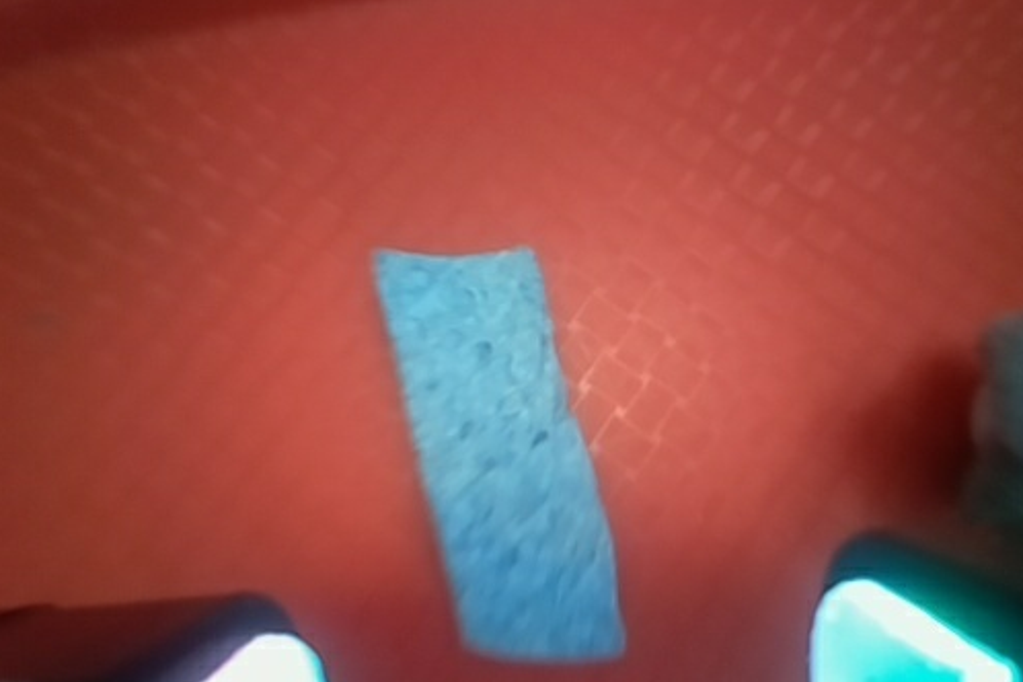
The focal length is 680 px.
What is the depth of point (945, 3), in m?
0.14
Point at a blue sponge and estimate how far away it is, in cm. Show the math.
Position in the image: (508, 473)
Edge pixels: (453, 258), (555, 660)
Apparent span = √((555 − 453)² + (660 − 258)²) = 415 px
Real span ≈ 6.6 cm
Distance = focal length × real span ÷ apparent span = 680 × 6.6 ÷ 415 = 10.8 cm
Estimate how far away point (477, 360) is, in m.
0.11
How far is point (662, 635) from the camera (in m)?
0.12
